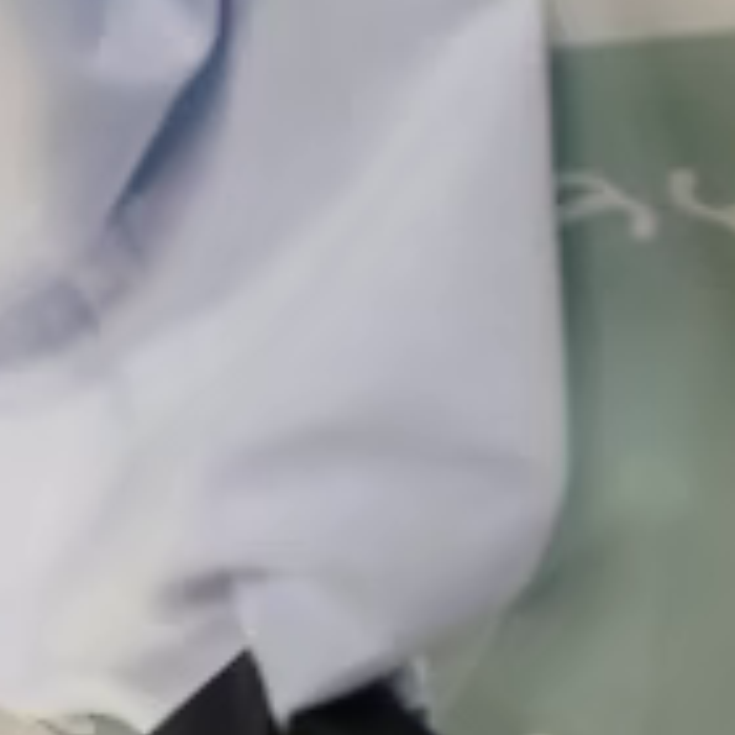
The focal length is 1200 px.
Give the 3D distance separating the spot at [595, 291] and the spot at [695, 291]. 0.5 inches.
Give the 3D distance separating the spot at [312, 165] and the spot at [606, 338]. 1.9 inches.
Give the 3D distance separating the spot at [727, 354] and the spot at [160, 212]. 3.6 inches.
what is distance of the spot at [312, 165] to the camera 7.0 inches.
